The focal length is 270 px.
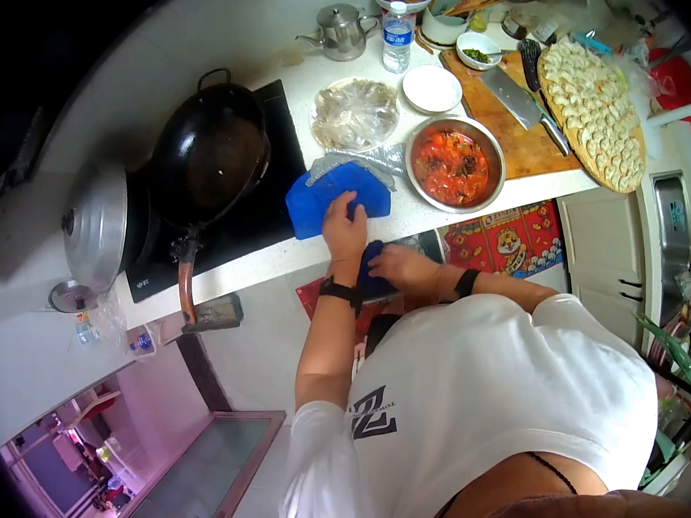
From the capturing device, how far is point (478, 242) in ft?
4.273

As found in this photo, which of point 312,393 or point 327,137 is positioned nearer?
point 312,393

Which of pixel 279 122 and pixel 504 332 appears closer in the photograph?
pixel 504 332

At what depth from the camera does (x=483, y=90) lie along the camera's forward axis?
0.497 meters

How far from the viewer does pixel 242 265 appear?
2.148ft

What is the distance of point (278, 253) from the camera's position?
63.8 centimetres

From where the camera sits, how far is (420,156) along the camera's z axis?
0.539m

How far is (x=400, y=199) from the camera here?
1.893ft

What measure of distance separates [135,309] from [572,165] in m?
1.459

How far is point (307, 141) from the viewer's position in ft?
1.963

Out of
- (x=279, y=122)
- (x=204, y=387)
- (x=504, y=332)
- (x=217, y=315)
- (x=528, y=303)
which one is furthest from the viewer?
(x=204, y=387)

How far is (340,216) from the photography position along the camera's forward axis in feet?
1.543

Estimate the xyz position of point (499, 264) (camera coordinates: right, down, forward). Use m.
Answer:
(0.841, 0.018, 1.280)

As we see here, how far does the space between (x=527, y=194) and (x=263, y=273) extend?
69.6 cm

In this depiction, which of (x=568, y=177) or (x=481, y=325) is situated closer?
(x=481, y=325)

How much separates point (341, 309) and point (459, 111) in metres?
0.554

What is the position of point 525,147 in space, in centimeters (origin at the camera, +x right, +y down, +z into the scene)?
(43.1, -28.6, 50.0)

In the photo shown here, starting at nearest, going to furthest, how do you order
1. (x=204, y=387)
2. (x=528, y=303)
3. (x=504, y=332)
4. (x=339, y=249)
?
(x=504, y=332) → (x=528, y=303) → (x=339, y=249) → (x=204, y=387)

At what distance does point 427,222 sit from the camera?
578mm

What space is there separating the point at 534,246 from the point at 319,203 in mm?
1305

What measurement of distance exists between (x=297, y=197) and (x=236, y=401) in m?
1.815

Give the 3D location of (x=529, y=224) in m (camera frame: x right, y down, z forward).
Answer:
(1.027, -0.213, 1.232)

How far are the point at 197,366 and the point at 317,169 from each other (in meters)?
1.806
